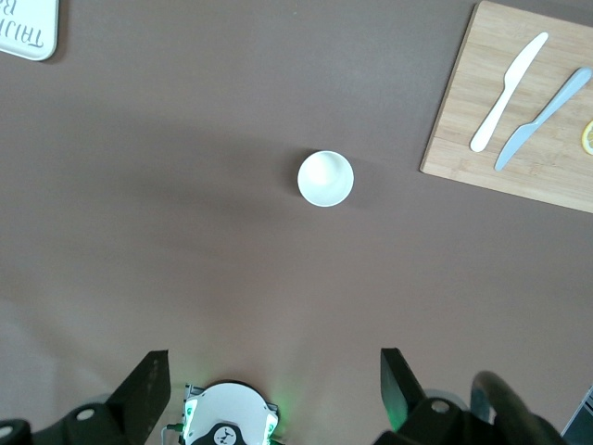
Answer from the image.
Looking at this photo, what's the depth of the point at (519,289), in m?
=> roughly 0.627 m
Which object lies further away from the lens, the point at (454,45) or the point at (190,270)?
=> the point at (190,270)
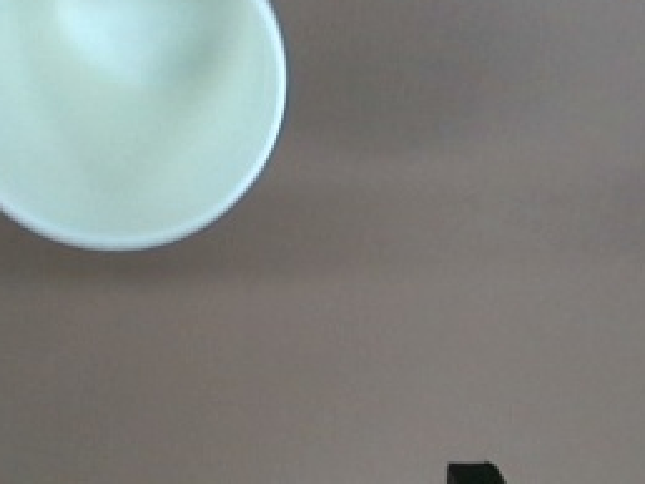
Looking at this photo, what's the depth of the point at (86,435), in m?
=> roughly 0.334 m
